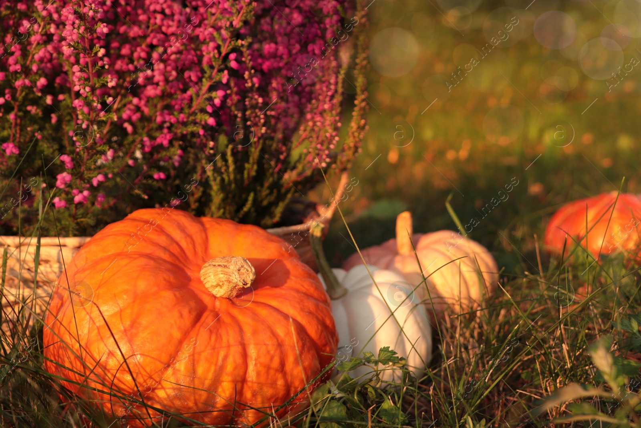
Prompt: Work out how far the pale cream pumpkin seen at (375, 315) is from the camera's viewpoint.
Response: Depth: 45.4 centimeters.

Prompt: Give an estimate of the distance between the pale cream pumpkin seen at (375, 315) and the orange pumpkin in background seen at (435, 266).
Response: About 7.4 centimeters.

